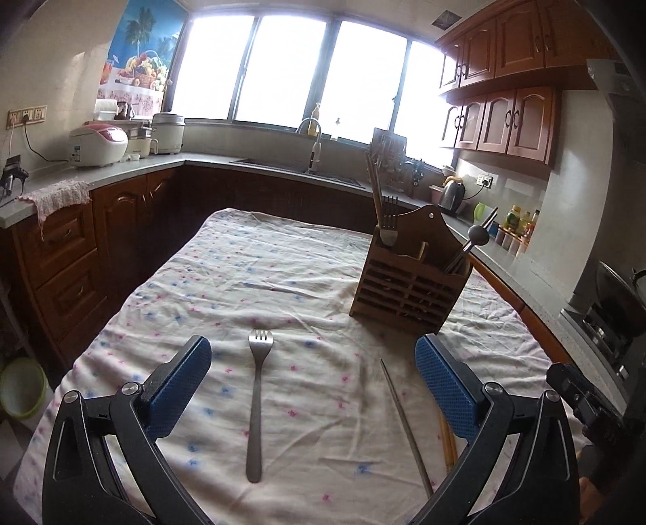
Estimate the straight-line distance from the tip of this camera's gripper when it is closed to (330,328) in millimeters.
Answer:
206

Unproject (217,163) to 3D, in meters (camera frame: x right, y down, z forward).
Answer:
(-0.522, -0.566, 1.247)

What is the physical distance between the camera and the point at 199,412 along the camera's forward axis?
17.9cm

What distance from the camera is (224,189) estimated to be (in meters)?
1.311

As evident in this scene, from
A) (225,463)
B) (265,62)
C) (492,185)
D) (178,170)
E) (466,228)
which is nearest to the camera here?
(225,463)

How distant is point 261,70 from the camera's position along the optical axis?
160.7 centimetres

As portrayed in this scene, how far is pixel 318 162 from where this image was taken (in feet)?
5.611

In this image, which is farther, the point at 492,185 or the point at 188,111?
the point at 188,111

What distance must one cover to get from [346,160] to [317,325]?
166.2cm

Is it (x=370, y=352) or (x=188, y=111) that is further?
(x=188, y=111)

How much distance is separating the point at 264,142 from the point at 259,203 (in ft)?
2.290

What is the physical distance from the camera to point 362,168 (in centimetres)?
174.1

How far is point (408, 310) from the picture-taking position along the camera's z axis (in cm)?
33.5

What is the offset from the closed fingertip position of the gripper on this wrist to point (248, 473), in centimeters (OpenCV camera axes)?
(-4.8, 13.0, 1.0)

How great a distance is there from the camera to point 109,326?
222mm

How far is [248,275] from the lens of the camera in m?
0.400

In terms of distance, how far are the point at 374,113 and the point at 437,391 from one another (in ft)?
7.056

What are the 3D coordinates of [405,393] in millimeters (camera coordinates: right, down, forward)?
(110, 149, 247)

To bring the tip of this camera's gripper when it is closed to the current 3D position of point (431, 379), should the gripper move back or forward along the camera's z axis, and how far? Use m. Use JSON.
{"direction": "back", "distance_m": 0.043}

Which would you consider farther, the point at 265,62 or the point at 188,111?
the point at 188,111

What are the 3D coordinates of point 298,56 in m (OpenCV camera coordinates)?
(-0.104, -1.738, 1.541)

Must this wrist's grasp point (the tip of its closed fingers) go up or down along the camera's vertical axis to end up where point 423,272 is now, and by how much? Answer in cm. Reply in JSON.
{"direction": "up", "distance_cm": 2.5}

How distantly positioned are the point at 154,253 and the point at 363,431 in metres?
1.371

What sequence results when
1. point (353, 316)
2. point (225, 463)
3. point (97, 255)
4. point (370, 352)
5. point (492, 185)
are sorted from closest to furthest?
point (225, 463) → point (370, 352) → point (353, 316) → point (97, 255) → point (492, 185)

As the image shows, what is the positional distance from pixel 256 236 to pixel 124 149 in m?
1.042

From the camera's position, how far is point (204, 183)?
1.294 meters

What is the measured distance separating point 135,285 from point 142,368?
111.5cm
